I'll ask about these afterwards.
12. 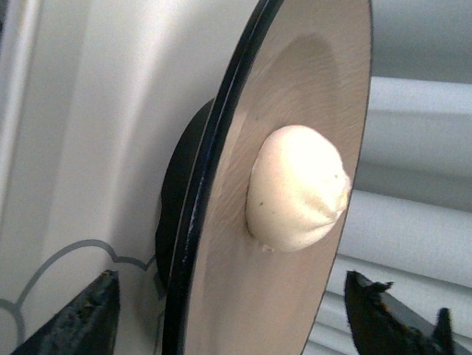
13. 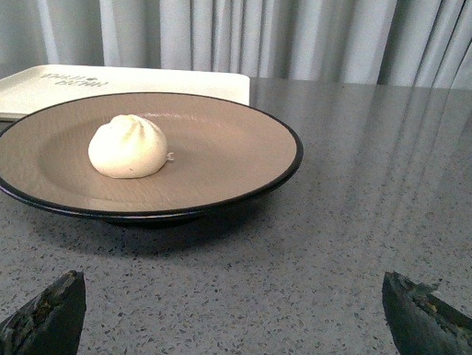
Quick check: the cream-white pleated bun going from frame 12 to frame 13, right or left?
left

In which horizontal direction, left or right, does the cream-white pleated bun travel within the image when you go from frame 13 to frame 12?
right

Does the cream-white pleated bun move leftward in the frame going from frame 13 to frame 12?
no

